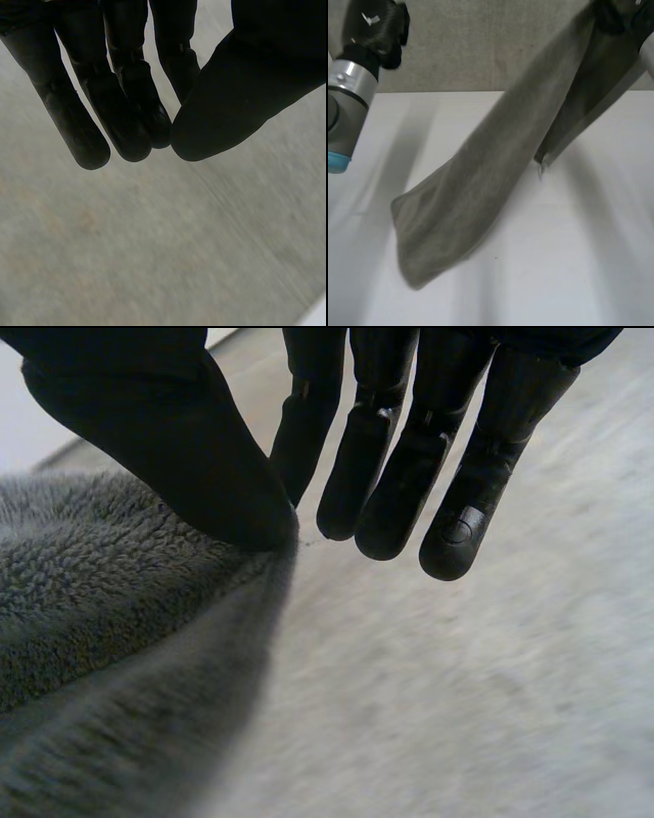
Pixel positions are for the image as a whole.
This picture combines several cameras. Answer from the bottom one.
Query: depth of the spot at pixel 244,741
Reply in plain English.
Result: The distance between the lens and the spot at pixel 244,741 is 567 mm.
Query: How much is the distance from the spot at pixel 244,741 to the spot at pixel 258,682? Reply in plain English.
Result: The spot at pixel 244,741 and the spot at pixel 258,682 are 83 mm apart.
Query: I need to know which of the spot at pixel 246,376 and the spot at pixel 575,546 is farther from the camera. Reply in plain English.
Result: Of the spot at pixel 246,376 and the spot at pixel 575,546, the one farther from the camera is the spot at pixel 246,376.
